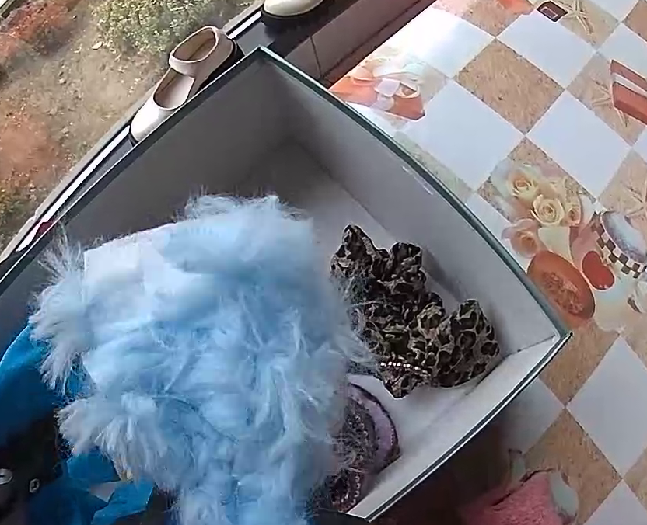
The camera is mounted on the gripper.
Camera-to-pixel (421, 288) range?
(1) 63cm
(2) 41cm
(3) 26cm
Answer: 3
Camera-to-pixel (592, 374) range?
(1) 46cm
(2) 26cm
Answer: 2
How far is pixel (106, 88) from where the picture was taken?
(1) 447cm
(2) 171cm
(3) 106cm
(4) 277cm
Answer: 2
